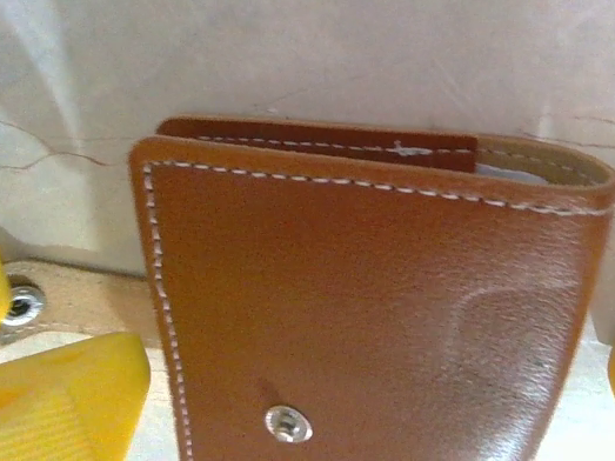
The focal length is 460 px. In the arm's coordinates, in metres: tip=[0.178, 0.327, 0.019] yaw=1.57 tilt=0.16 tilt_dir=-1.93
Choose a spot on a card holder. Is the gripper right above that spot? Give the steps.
Card holder: at (370, 296)
Going straight down, the gripper lands at: (377, 354)
Gap right in the image ~ 0.001 m
Gap up in the image ~ 0.023 m
Image right, in the arm's axes = (cos(yaw), sin(yaw)) = (cos(1.57), sin(1.57)) = (0.001, 1.000)
Image up, in the arm's axes = (-sin(yaw), cos(yaw)) = (-1.000, 0.001)
Move = gap right * image right + gap up * image up = 0.001 * (0.001, 1.000) + 0.023 * (-1.000, 0.001) = (-0.023, 0.001) m
Target = tip + move = (0.178, 0.327) + (-0.023, 0.001) = (0.155, 0.328) m
Distance to move = sqrt((-0.023)**2 + 0.001**2) = 0.023 m
Lined up (within 0.02 m)? 0.023 >= 0.02, so no
